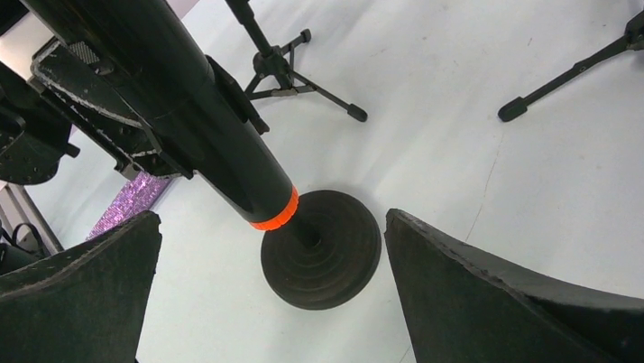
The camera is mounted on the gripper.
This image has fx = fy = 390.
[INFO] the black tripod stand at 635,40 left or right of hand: right
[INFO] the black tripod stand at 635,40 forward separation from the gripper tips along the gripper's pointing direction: 184 millimetres
